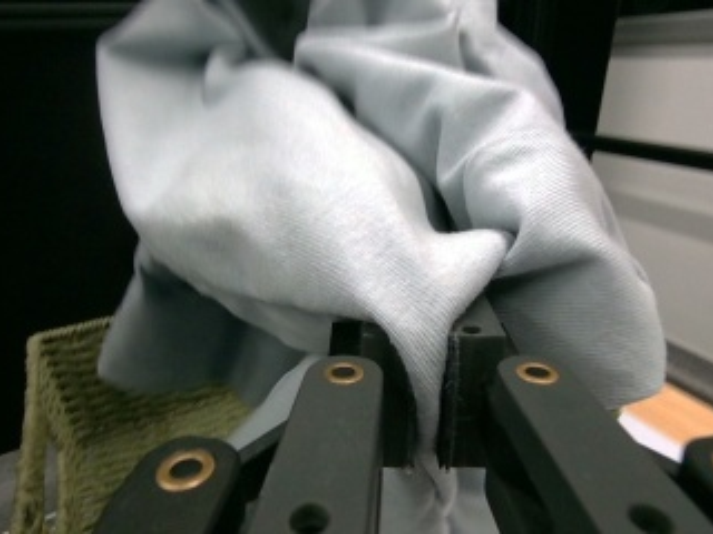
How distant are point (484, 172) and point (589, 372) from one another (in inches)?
1.89

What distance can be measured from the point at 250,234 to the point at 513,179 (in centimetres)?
5.4

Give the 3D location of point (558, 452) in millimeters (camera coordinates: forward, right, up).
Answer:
(57, 24, -22)

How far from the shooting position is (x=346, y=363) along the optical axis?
0.253ft

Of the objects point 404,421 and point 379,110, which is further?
point 379,110

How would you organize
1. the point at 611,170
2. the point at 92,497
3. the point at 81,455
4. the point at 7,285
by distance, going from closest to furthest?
the point at 92,497 < the point at 81,455 < the point at 7,285 < the point at 611,170

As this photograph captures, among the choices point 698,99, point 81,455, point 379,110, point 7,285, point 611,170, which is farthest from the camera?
point 611,170

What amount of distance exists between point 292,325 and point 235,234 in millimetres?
30

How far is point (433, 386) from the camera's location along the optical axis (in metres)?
0.087

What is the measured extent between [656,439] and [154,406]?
1.467 ft

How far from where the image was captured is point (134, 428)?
0.445m

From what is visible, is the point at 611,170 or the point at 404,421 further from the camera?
the point at 611,170

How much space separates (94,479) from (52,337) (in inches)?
4.73

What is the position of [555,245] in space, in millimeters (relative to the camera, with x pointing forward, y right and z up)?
(90, 38, 4)

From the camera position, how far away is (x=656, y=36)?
121.6 cm

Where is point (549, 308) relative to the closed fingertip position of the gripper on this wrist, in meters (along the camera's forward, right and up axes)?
(-0.010, 0.029, -0.002)

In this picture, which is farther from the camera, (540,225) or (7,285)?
(7,285)

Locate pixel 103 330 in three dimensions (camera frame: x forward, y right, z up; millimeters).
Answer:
(405, -208, -52)

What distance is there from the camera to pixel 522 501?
0.071 metres

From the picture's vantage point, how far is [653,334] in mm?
96

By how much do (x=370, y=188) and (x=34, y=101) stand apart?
545mm

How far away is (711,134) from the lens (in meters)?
1.172

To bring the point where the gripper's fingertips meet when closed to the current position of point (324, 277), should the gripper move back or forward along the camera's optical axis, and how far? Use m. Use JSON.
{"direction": "back", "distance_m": 0.021}

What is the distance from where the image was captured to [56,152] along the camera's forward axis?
525 millimetres

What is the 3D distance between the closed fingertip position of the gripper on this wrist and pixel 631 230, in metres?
1.587

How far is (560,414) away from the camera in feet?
0.210

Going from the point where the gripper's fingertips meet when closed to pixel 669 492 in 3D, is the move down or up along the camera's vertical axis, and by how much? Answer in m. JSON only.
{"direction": "down", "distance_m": 0.018}
